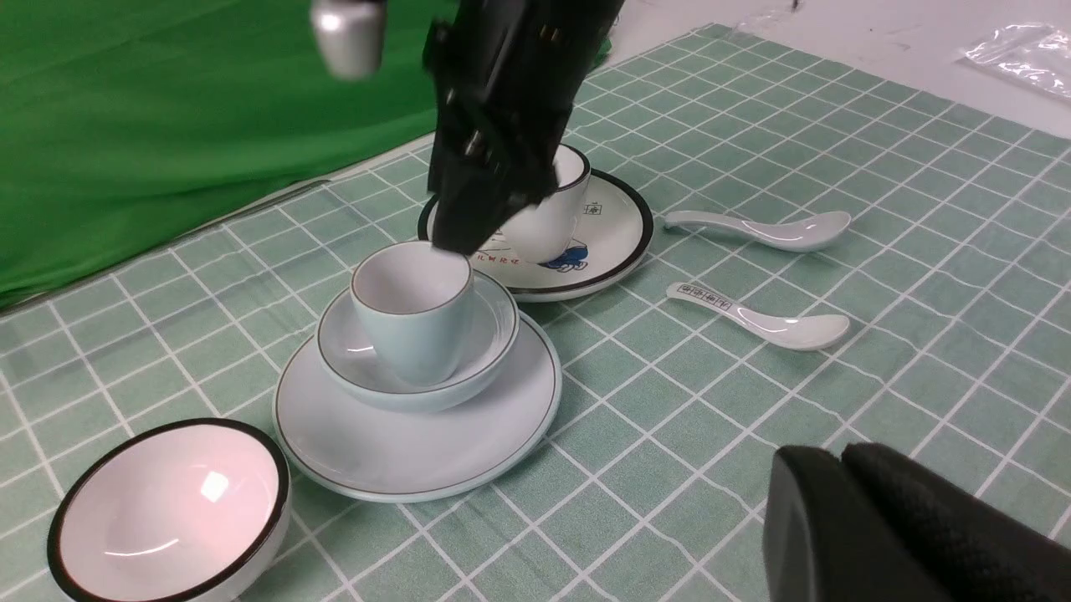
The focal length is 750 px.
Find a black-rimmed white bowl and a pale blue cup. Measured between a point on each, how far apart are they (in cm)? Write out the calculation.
Black-rimmed white bowl: at (172, 515), depth ≈ 40.2 cm
Pale blue cup: at (411, 285), depth ≈ 47.3 cm
Gap in the image plane ≈ 16.8 cm
Depth gap = 47.3 − 40.2 = 7.1 cm
Distance = √(gap in the image plane² + depth gap²) = √(16.8² + 7.1²) = 18.2 cm
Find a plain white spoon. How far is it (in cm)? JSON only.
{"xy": [808, 333], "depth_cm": 51.2}
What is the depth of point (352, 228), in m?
0.65
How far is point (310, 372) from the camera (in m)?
0.49
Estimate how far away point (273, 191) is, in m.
0.69
